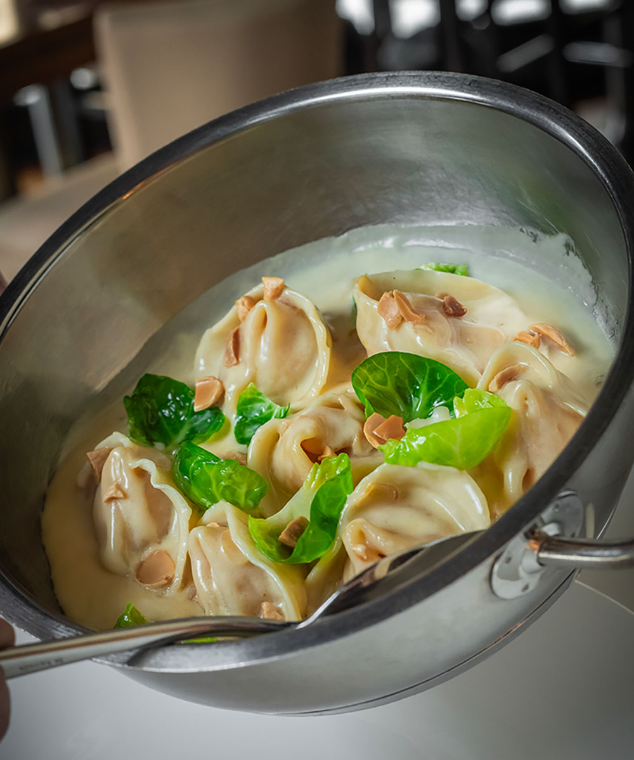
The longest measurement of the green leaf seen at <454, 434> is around 1.5 inches.
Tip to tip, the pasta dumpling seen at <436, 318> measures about 2.2 inches.
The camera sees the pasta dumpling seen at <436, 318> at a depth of 16.6 inches.
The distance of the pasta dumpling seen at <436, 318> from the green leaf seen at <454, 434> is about 3.1 inches.
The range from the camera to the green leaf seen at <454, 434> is 13.8 inches.
